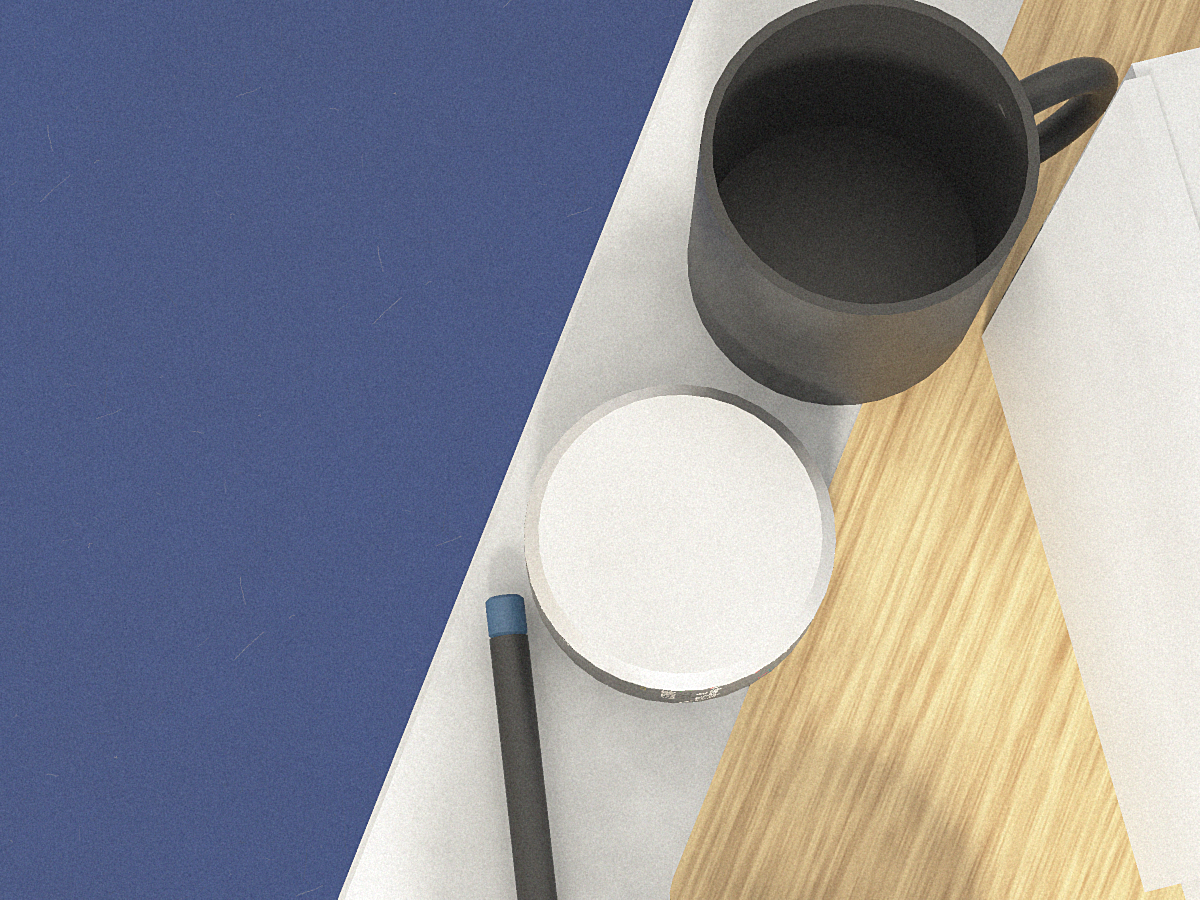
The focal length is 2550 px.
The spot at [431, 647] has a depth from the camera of 1651 millimeters.
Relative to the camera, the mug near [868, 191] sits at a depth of 744 millimeters.
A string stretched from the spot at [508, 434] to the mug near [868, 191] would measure 950 millimeters.
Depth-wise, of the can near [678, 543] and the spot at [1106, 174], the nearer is the spot at [1106, 174].
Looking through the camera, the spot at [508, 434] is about 1682 millimeters away.
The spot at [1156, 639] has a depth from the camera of 625 millimeters.
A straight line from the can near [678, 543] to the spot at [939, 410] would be 96 millimeters long.
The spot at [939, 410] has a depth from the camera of 734 millimeters.
